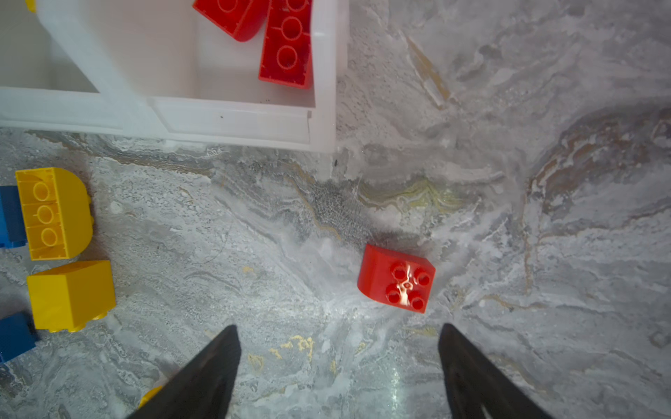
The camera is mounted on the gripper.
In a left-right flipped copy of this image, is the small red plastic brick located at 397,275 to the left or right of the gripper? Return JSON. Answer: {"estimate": "left"}
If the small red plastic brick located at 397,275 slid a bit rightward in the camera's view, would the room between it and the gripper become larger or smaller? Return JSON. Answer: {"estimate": "larger"}
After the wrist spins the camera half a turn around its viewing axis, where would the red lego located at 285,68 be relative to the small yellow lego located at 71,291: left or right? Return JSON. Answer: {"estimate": "left"}
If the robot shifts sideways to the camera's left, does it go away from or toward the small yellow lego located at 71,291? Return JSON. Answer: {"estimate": "toward"}
